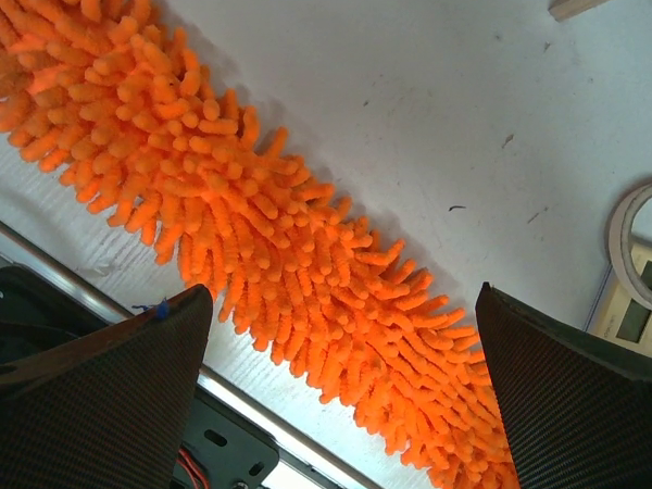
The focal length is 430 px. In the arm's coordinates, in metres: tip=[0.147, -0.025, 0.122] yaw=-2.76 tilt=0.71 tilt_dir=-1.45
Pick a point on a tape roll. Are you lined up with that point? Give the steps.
Tape roll: pixel (634, 201)
Going straight down, the gripper lands at: (312, 250)
Gap right in the image ~ 0.227 m
Gap up in the image ~ 0.019 m
Image right, in the arm's axes = (cos(yaw), sin(yaw)) = (cos(-2.76), sin(-2.76)) = (-0.928, -0.372)
Image up, in the arm's axes = (-sin(yaw), cos(yaw)) = (0.372, -0.928)
Move = gap right * image right + gap up * image up = 0.227 * (-0.928, -0.372) + 0.019 * (0.372, -0.928) = (-0.204, -0.102) m
Goal = tip + move = (0.147, -0.025) + (-0.204, -0.102) = (-0.057, -0.127) m
Length of the move = sqrt((-0.204)**2 + (-0.102)**2) = 0.228 m
Lined up (within 0.02 m)? 0.228 >= 0.02, so no
